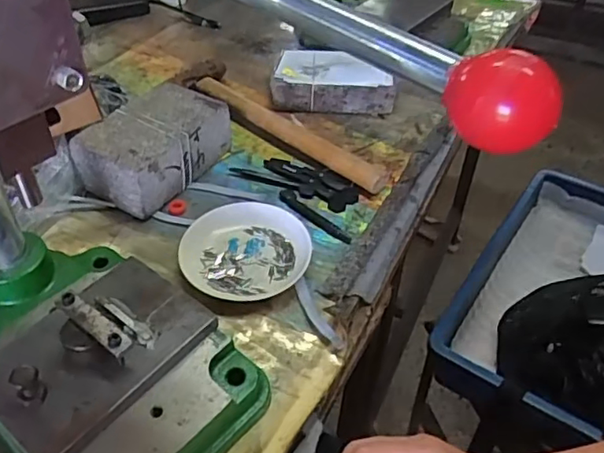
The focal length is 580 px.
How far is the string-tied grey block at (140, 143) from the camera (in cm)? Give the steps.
Endpoints: (86, 190), (225, 103)
Real span ≈ 17.7 cm
Span in the image = √((225 - 86)² + (190 - 103)²) = 164 px
Distance from the camera = focal length · real span / span in the image = 580 · 17.7 / 164 = 62.6 cm
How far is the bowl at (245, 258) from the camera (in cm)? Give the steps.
Endpoints: (177, 250), (313, 250)
Real span ≈ 12.7 cm
Span in the image = 313 - 177 = 136 px
Distance from the camera = focal length · real span / span in the image = 580 · 12.7 / 136 = 54.2 cm
